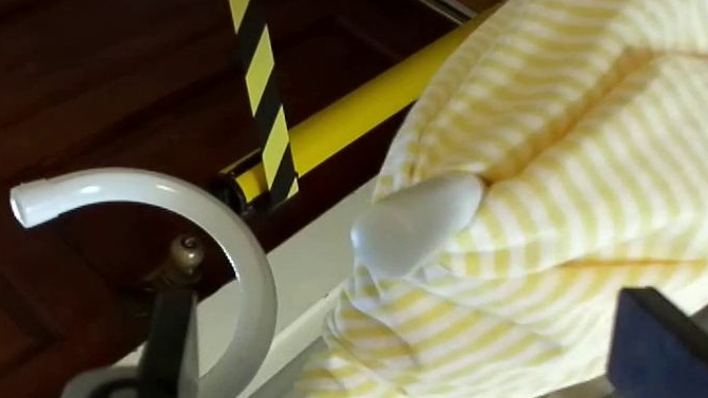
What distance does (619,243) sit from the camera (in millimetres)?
235

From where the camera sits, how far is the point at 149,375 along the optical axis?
0.120 m

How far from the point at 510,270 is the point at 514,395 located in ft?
0.239

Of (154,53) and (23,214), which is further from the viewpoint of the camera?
(154,53)

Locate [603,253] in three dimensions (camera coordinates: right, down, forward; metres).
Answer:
(0.072, 0.016, 0.236)

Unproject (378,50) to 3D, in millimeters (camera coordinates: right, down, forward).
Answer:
(49, -321, 1702)

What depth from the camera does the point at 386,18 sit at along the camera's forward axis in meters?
1.798

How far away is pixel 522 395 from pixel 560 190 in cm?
9.6

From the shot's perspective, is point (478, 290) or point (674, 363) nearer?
point (674, 363)

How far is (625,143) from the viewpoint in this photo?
0.721 ft

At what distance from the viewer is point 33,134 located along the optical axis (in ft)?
4.140

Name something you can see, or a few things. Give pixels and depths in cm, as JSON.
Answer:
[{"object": "bare white hook", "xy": [247, 278], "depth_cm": 33.0}, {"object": "striped cloth", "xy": [638, 163], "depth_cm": 21.9}]

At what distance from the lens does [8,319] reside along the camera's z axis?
1024 millimetres

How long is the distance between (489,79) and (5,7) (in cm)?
147.2

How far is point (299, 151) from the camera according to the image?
102.3 centimetres

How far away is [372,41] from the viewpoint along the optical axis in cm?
172.4

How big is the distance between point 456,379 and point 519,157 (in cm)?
8.5

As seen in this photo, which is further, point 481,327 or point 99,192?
point 99,192
